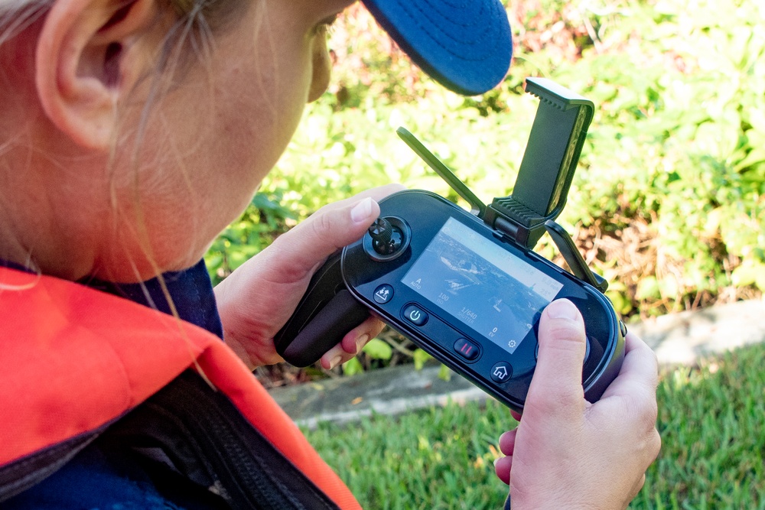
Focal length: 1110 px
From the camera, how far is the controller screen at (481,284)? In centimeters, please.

About 59.3 cm.

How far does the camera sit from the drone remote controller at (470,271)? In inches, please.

About 23.6 in.

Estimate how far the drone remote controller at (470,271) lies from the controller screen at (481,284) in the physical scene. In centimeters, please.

About 1.0 cm.

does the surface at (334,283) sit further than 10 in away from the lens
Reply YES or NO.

YES.

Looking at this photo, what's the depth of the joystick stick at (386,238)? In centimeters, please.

About 60.9 cm.

